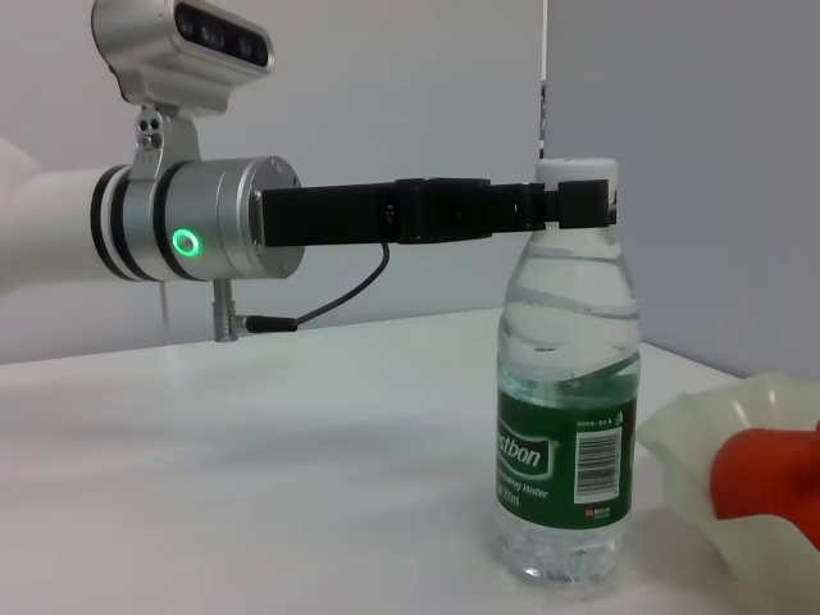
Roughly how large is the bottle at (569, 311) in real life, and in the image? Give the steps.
Real span ≈ 17.0 cm
Endpoints: (565, 585), (572, 160)
Span in the image = √((572 − 565)² + (585 − 160)²) = 425 px
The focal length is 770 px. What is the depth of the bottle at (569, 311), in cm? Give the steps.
Distance from the camera = focal length × real span ÷ span in the image = 770 × 17.0 ÷ 425 = 30.8 cm
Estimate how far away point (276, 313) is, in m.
0.781
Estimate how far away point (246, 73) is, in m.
0.365
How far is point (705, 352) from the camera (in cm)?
64.9
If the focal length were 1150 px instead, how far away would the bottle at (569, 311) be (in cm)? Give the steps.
Distance from the camera = focal length × real span ÷ span in the image = 1150 × 17.0 ÷ 425 = 46.0 cm
